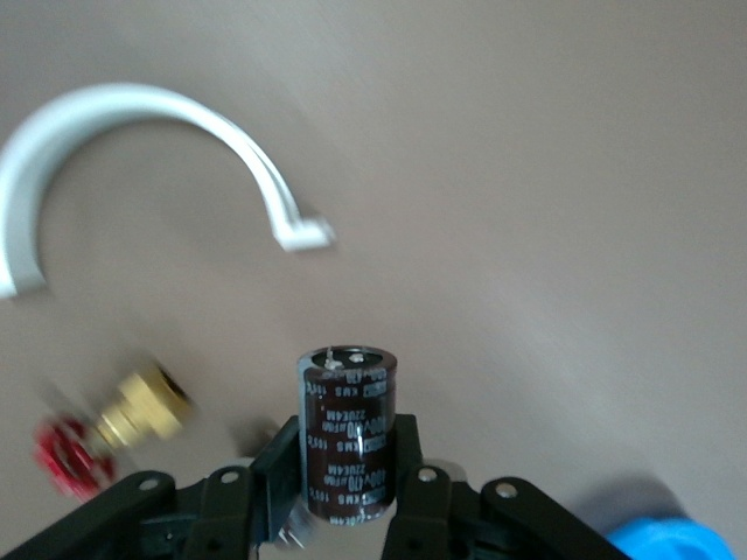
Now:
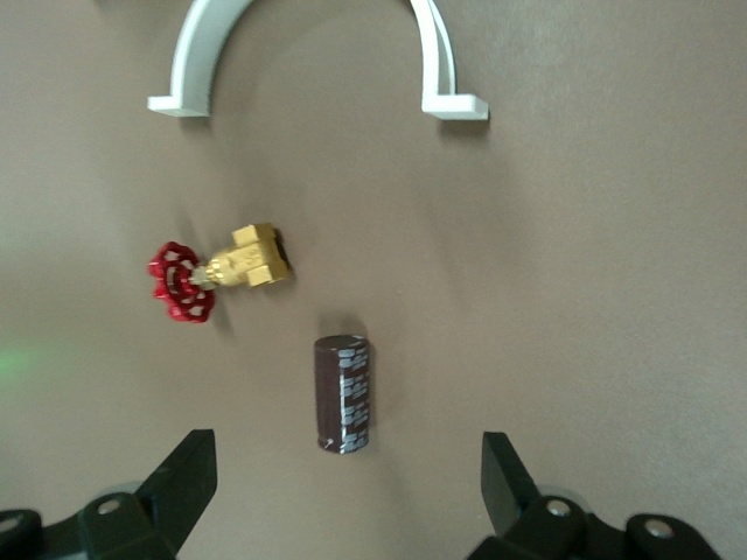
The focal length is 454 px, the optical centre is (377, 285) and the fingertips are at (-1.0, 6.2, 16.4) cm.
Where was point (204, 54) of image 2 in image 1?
[22, 226]
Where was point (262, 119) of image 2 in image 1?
[110, 271]
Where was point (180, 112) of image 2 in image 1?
[13, 291]
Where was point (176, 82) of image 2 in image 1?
[2, 263]
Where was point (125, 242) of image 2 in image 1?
out of view
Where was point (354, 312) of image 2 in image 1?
[260, 412]
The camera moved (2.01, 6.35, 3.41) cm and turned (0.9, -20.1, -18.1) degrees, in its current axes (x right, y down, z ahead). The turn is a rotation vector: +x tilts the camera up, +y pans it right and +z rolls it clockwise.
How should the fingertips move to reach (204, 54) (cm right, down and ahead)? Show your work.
Match in image 1: (22, 226)
Lens distortion: small
Without the rotation = (22, 226) rotated by (-0.9, 20.1, 18.1) degrees = (256, 175)
Disparity in y = 175 - 54 = 121 px
Pixels from centre = 175 - 285 = -110 px
Depth = (focal length · move down - pixels from centre · move ahead) / disparity = (454 · 6.35 - (-110) · 3.41) / 121 = (2882.9 - (-375.1)) / 121 = 3258 / 121 = 26.9 cm
Right of the camera = (x - centre x) · depth / focal length = (204 - 377) · 26.9 / 454 = -10.3 cm
Down from the camera = (y - centre y) · depth / focal length = (54 - 285) · 26.9 / 454 = -13.7 cm
Offset = (right, down, depth) - fingertips = (-10.3, -13.7, 26.9) - (-1.0, 6.2, 16.4) = (-9.3, -19.9, 10.5) cm
Between the fingers? no
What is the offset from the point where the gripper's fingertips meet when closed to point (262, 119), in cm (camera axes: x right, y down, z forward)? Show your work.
Match in image 1: (110, 271)
Lens distortion: small
Without the rotation = (110, 271) rotated by (-0.9, 20.1, 18.1) degrees = (306, 230)
Disparity in y = 230 - 119 = 111 px
Pixels from centre = 230 - 285 = -55 px
Depth = (focal length · move down - pixels from centre · move ahead) / disparity = (454 · 6.35 - (-55) · 3.41) / 111 = (2882.9 - (-187.55)) / 111 = 3070.45 / 111 = 27.7 cm
Right of the camera = (x - centre x) · depth / focal length = (262 - 377) · 27.7 / 454 = -7.0 cm
Down from the camera = (y - centre y) · depth / focal length = (119 - 285) · 27.7 / 454 = -10.1 cm
Offset = (right, down, depth) - fingertips = (-7.0, -10.1, 27.7) - (-1.0, 6.2, 16.4) = (-6.0, -16.3, 11.3) cm
Between the fingers? no
